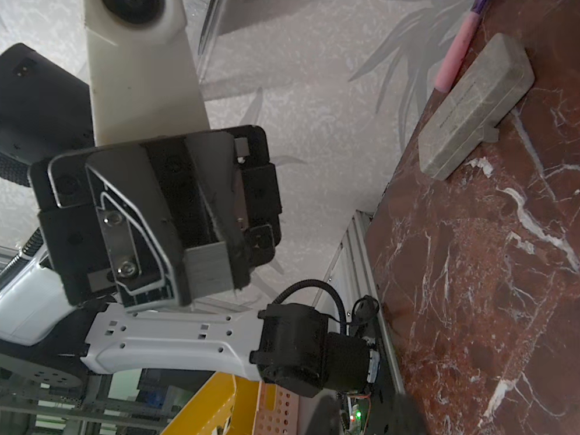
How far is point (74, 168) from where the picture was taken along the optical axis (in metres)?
0.175

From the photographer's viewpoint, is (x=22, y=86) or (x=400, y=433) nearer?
(x=400, y=433)

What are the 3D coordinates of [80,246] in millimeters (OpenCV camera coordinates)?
(-89, 11, 194)

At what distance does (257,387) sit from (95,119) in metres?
0.700

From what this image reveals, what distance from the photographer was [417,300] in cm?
45.4

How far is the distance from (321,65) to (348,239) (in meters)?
0.308

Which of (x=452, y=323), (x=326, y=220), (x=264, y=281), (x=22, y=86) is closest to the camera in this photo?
(x=22, y=86)

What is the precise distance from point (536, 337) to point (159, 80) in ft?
0.959

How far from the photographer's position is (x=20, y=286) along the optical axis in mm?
379

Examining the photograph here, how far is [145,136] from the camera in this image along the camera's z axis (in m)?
0.196

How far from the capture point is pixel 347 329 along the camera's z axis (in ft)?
1.949

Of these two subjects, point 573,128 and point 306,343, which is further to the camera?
point 306,343

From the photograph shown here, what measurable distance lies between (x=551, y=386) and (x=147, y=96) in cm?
29.7

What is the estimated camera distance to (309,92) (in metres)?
0.671

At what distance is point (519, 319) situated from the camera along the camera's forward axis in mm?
293

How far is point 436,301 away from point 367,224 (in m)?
0.321

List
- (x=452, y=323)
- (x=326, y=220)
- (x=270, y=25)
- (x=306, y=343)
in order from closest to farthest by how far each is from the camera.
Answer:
1. (x=452, y=323)
2. (x=306, y=343)
3. (x=270, y=25)
4. (x=326, y=220)

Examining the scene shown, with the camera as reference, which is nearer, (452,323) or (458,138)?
(452,323)

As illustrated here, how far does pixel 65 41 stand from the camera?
64.9 centimetres

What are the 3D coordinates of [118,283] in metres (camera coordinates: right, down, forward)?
(-0.069, 0.025, 0.183)

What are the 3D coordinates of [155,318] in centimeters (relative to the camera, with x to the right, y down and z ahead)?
(-14.7, 10.5, 49.6)

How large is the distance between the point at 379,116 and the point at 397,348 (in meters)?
0.381

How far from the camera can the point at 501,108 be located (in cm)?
36.6
